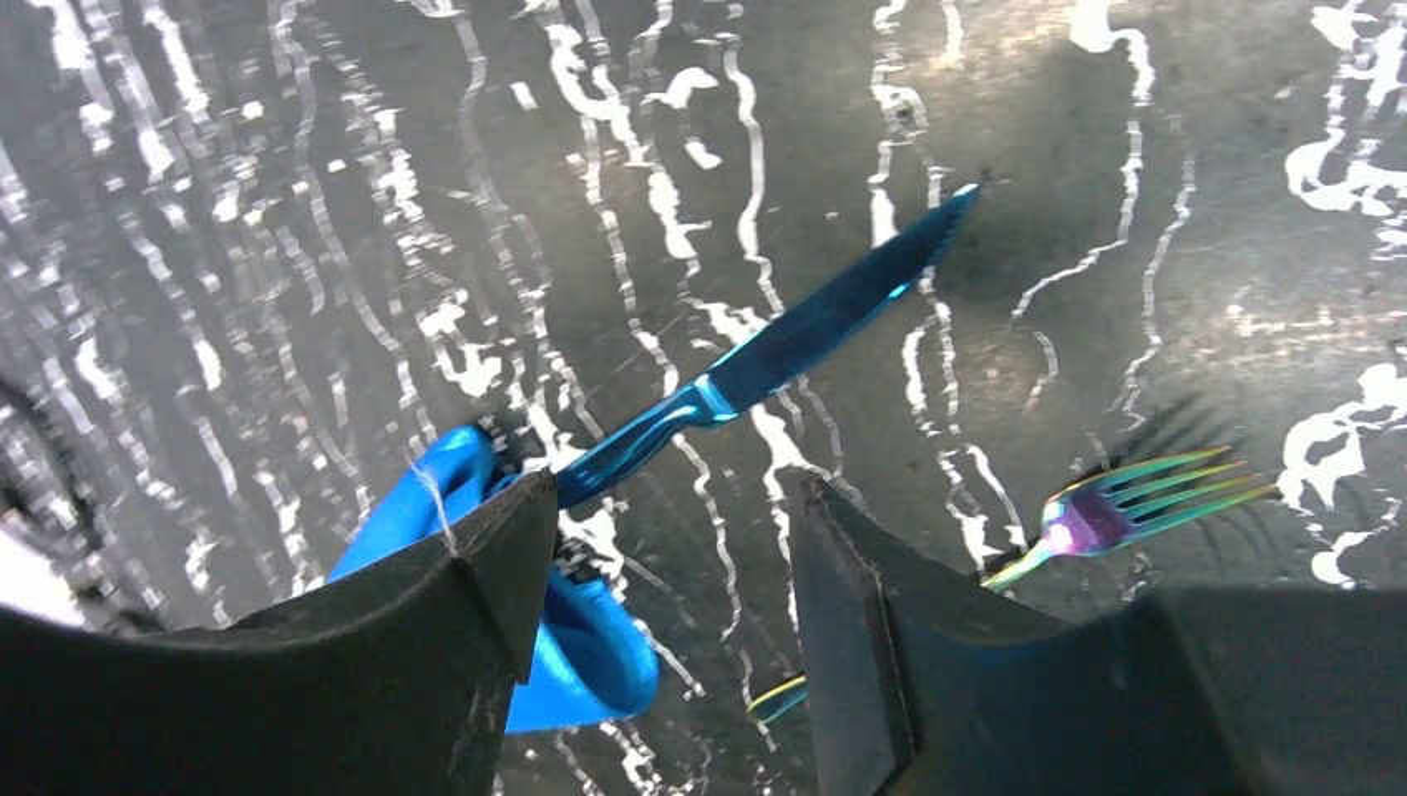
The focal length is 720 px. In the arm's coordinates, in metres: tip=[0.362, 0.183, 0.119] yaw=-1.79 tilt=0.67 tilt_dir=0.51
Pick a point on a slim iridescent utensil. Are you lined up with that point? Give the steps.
Slim iridescent utensil: at (1110, 509)
Going straight down, the gripper lands at: (822, 352)
Error right in the image ≈ 0.090 m
Error up in the image ≈ -0.037 m
Image right, in the arm's axes = (cos(yaw), sin(yaw)) = (cos(-1.79), sin(-1.79)) = (-0.217, -0.976)
Image up, in the arm's axes = (-sin(yaw), cos(yaw)) = (0.976, -0.217)
Move = error right × image right + error up × image up = 0.090 × (-0.217, -0.976) + (-0.037) × (0.976, -0.217) = (-0.056, -0.080) m
Target = tip + move = (0.362, 0.183) + (-0.056, -0.080) = (0.306, 0.103) m
Distance to move = √((-0.056)² + (-0.080)²) = 0.098 m
Lined up (within 0.02 m)? 0.098 ≥ 0.02, so no
